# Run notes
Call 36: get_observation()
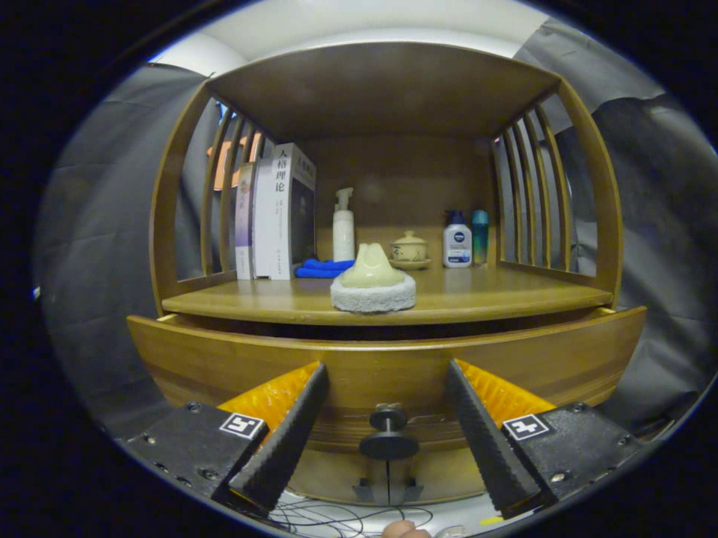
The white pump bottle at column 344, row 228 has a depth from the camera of 48.2 cm.
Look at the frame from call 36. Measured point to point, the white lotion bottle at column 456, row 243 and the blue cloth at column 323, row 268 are 28.0 cm apart.
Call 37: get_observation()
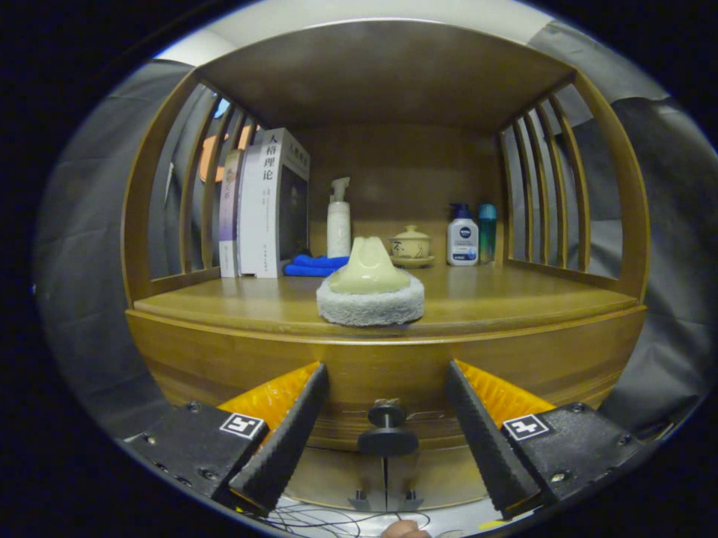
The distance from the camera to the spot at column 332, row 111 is 38.4 cm.
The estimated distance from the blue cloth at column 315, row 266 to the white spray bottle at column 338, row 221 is 13.0 cm.
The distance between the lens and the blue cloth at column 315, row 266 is 34.9 cm.
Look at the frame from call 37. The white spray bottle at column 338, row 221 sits 43.4 cm from the camera.
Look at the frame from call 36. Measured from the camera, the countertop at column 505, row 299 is 19.3 cm away.
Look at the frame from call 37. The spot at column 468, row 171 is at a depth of 43.7 cm.
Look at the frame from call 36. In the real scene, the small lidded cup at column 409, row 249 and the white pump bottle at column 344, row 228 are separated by 14.3 cm, point to point.
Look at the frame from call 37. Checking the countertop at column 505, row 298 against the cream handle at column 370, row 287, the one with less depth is the cream handle.
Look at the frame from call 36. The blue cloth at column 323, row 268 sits 39.6 cm from the camera.
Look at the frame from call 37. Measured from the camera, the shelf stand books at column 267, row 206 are 32.2 cm away.
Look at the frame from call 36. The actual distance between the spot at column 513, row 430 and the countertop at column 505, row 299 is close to 16.6 cm.
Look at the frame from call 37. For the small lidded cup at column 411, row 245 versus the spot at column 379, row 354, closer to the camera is the spot at column 379, row 354.
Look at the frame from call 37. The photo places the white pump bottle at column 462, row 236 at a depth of 42.5 cm.
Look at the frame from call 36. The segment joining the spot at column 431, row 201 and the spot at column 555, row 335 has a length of 44.1 cm.
